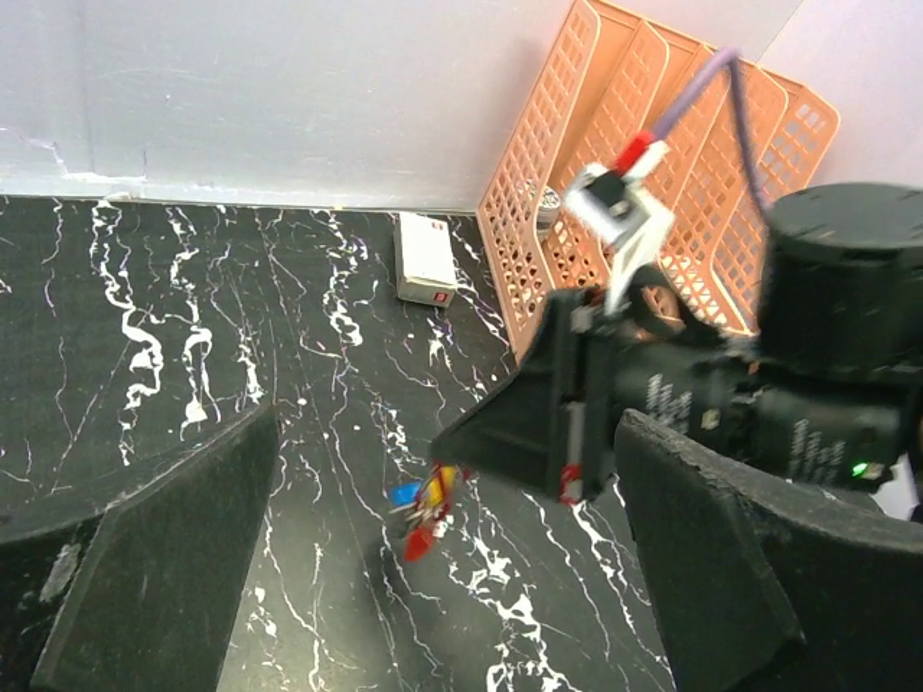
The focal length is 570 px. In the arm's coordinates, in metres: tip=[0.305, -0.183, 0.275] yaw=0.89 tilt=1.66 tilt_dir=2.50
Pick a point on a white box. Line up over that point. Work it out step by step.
White box: pixel (427, 281)
Where the gripper would land: (285, 686)
Error right in the image ≈ 0.058 m
Error up in the image ≈ 0.354 m
Image right, in the arm's axes = (cos(yaw), sin(yaw)) = (cos(0.89), sin(0.89)) = (0.629, 0.777)
Image up, in the arm's axes = (-sin(yaw), cos(yaw)) = (-0.777, 0.629)
Move = error right × image right + error up × image up = 0.058 × (0.629, 0.777) + 0.354 × (-0.777, 0.629) = (-0.239, 0.268) m
Target = tip + move = (0.305, -0.183) + (-0.239, 0.268) = (0.066, 0.085) m
Length of the move = √((-0.239)² + 0.268²) = 0.359 m
Already lined up (within 0.02 m)? 0.359 ≥ 0.02, so no
